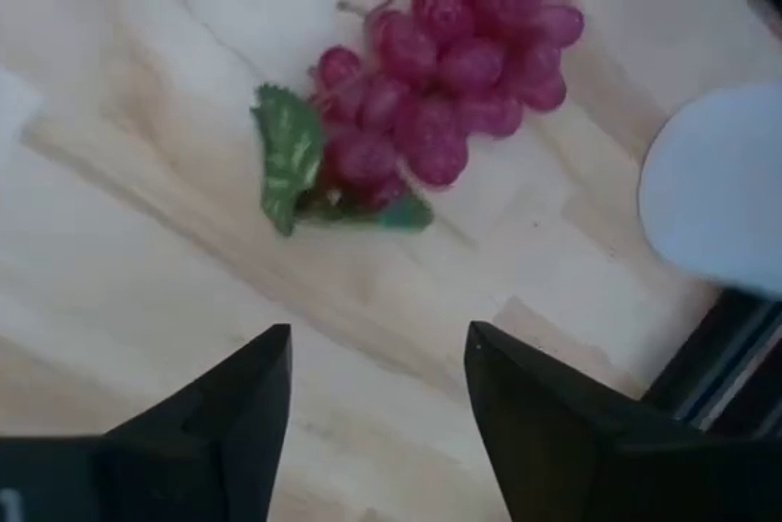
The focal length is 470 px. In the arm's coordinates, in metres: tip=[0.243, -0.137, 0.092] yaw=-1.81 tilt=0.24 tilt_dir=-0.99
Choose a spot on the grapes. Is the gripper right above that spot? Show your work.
Grapes: at (425, 106)
Spot straight below the gripper: (322, 261)
Offset right in the picture ≈ 0.031 m
Offset up in the picture ≈ 0.061 m
Picture right, in the arm's axes = (cos(yaw), sin(yaw)) = (cos(-1.81), sin(-1.81)) = (-0.237, -0.972)
Picture up, in the arm's axes = (-sin(yaw), cos(yaw)) = (0.972, -0.237)
Move = offset right × picture right + offset up × picture up = 0.031 × (-0.237, -0.972) + 0.061 × (0.972, -0.237) = (0.052, -0.045) m
Target = tip + move = (0.243, -0.137) + (0.052, -0.045) = (0.295, -0.182) m
Length of the move = √(0.052² + (-0.045)²) = 0.069 m
Lined up (within 0.02 m)? 0.069 ≥ 0.02, so no
